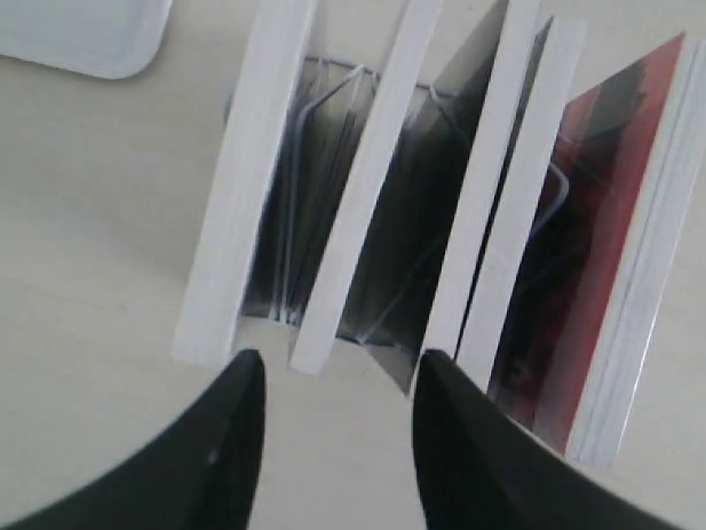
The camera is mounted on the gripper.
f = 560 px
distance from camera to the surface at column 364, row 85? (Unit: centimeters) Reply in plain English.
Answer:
Roughly 39.9 cm.
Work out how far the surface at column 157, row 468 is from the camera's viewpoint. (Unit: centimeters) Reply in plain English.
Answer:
It's 7.5 cm away.
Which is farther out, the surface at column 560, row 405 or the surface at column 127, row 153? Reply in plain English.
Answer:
Looks like the surface at column 127, row 153.
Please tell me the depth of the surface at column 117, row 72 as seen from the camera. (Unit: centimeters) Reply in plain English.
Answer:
The camera is 38.8 cm from the surface at column 117, row 72.
